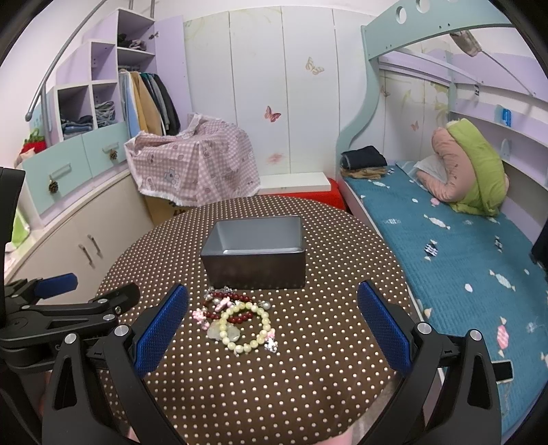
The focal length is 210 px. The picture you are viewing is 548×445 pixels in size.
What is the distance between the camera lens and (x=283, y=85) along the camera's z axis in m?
1.337

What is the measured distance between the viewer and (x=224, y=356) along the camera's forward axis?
0.711 ft

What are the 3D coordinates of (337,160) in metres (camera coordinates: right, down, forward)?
(0.547, -0.551, 1.601)

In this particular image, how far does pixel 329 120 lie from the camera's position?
146.0 cm

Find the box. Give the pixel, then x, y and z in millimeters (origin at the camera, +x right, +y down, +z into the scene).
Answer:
[255,255], at (-19, 35, 270)

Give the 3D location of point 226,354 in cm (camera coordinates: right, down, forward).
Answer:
(-5.3, 15.2, 21.8)

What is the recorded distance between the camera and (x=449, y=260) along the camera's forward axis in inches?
25.06

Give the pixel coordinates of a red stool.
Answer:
(329,195)

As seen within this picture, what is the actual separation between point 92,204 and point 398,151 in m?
2.146

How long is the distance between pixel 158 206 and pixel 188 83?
1.021 m

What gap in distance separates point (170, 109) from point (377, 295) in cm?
167.8

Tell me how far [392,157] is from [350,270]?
5.515 feet

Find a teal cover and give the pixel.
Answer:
(462, 260)

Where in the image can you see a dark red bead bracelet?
[228,301]

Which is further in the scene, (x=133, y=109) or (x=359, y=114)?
(x=359, y=114)

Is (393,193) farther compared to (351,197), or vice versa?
(351,197)

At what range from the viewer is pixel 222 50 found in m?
1.168

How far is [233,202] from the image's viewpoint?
57.4 centimetres

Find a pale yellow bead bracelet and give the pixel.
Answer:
[245,327]

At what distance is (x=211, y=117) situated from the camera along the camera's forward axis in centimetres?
142.2

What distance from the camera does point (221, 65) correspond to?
124.2cm
